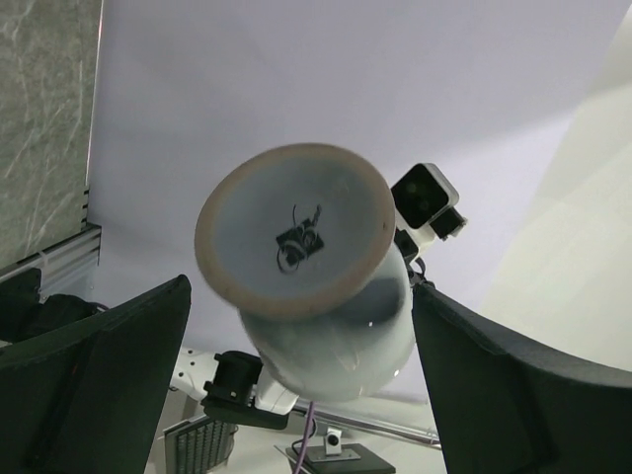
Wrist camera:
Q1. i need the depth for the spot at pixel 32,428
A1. ~0.068 m

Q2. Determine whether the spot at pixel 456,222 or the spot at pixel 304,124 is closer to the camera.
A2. the spot at pixel 456,222

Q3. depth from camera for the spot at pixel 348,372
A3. ~0.139 m

